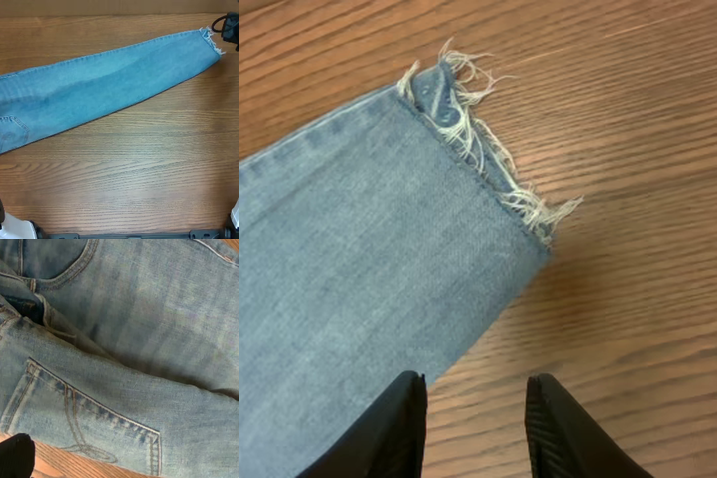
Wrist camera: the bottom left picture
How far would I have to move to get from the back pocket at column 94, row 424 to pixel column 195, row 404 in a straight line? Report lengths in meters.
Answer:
approx. 0.115 meters
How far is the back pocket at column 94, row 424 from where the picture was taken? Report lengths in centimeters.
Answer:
approx. 25.3 centimeters
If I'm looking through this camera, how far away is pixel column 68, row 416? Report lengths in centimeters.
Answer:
approx. 24.7 centimeters
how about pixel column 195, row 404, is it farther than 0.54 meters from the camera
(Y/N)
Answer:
N
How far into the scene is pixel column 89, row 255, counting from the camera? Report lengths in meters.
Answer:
approx. 0.265 meters
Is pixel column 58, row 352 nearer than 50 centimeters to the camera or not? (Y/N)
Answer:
Y
